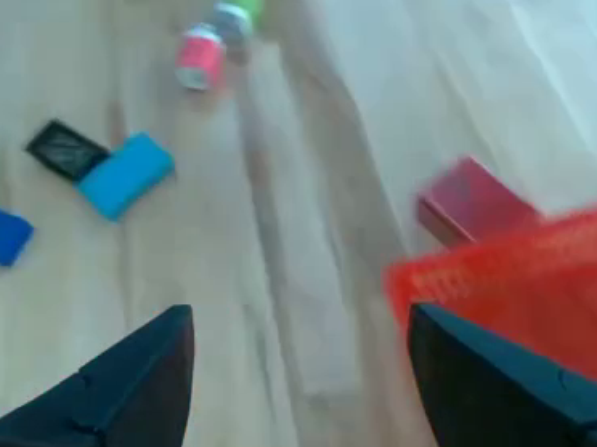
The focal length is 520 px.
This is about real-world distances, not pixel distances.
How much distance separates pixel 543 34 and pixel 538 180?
0.127 m

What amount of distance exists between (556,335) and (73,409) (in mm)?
289

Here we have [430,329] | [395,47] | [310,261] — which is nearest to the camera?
[430,329]

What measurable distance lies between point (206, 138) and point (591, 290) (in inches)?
10.53

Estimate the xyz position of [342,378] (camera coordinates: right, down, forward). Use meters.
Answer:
(0.025, 0.088, 0.296)

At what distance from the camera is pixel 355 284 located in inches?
12.65

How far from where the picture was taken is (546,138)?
354mm

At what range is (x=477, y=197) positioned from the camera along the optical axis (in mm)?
309

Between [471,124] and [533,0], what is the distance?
0.127m

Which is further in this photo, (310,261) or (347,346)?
(310,261)

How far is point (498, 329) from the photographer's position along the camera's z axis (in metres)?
0.297

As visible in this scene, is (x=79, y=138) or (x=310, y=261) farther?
(x=79, y=138)

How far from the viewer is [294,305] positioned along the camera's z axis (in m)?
0.319

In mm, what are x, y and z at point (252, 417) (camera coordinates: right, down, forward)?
(-26, 110, 291)

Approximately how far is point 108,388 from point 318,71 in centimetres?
36.7

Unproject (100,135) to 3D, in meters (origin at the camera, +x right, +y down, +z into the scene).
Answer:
(-0.155, -0.069, 0.399)

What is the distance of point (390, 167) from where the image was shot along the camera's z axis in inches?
14.06

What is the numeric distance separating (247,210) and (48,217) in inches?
5.87

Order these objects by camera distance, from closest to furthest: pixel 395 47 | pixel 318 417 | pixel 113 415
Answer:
pixel 113 415
pixel 318 417
pixel 395 47

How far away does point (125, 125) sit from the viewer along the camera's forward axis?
1.314 feet

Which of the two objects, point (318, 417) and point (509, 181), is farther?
point (509, 181)

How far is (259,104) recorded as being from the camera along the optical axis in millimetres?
394

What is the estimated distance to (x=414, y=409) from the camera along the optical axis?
28.5 centimetres
